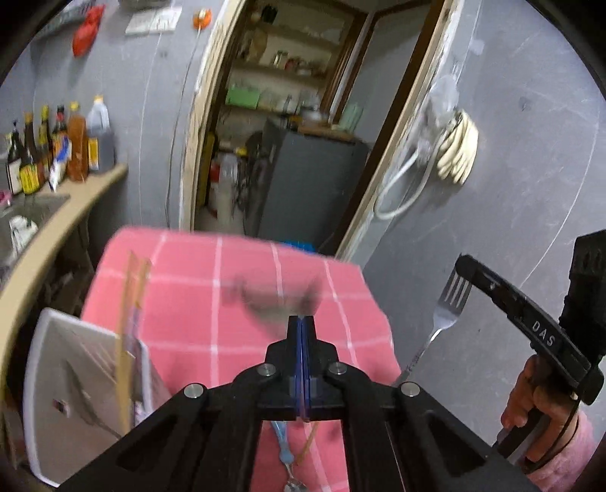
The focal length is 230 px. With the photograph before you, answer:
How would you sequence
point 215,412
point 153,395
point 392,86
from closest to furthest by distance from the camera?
point 215,412 → point 153,395 → point 392,86

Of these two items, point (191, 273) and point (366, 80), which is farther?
point (366, 80)

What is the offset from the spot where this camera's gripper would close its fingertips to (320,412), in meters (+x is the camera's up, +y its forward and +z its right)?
(-0.013, -0.066, 0.007)

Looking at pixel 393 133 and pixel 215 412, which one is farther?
pixel 393 133

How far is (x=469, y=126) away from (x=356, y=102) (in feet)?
3.571

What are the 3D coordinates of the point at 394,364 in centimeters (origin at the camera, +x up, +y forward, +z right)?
(-17.1, 34.8, 16.2)

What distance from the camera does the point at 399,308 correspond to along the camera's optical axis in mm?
869

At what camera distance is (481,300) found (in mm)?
527

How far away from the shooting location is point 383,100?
3.416ft

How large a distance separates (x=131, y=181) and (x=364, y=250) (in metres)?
1.012

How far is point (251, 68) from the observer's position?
1362 mm

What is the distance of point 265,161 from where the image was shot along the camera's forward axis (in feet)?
4.109

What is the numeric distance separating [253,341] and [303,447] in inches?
6.28

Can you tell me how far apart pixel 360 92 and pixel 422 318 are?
4.885ft

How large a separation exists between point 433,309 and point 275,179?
0.924 meters

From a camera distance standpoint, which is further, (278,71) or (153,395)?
(278,71)

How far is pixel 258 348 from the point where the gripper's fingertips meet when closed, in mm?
196

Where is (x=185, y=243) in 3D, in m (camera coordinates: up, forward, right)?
(0.036, 0.377, -0.202)

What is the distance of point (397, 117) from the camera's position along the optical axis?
0.713 metres

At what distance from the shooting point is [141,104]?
45.8 centimetres

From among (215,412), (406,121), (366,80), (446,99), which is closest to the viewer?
(215,412)

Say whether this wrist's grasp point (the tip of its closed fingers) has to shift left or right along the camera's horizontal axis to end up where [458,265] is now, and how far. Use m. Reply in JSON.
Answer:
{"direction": "right", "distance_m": 0.130}

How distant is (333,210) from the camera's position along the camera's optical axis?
52.59 inches

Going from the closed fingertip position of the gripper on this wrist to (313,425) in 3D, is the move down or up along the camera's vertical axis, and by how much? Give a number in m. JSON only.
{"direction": "down", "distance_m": 0.168}

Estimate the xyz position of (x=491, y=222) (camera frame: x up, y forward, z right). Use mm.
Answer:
(121, 507, 565)

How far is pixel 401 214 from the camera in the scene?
35.24 inches

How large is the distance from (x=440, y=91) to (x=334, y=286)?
759 mm
